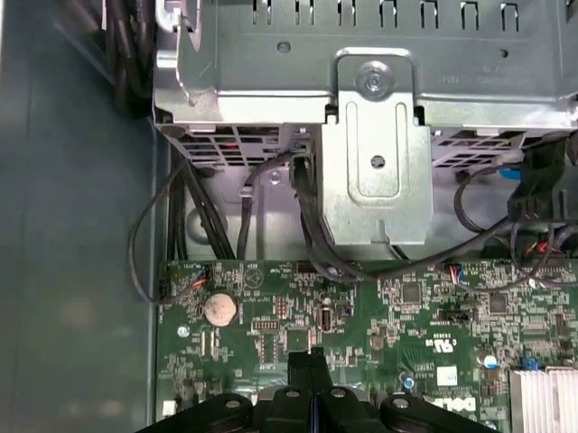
Pick the farther one: the surface at [259, 308] or the metal drive cage at [375, 153].
A) the surface at [259, 308]
B) the metal drive cage at [375, 153]
Answer: A) the surface at [259, 308]
What distance is the surface at [366, 338] from the camera at?
A) 229 millimetres
B) 497 millimetres
Answer: A) 229 millimetres
Find out if the surface at [503, 381] is farther than 400 millimetres from the camera
A) Yes
B) No
Answer: B) No
